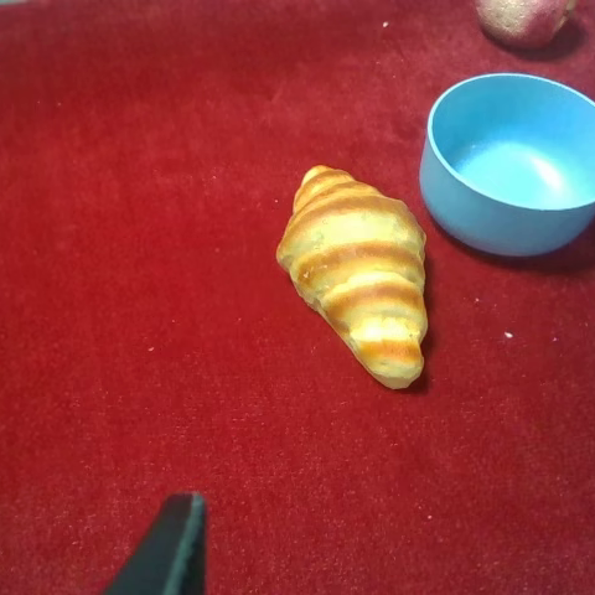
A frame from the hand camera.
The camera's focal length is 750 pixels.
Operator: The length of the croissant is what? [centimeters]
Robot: 10.8
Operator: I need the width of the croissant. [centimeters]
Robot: 7.0
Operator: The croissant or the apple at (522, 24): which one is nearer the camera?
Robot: croissant
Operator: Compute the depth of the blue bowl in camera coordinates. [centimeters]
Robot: 46.2
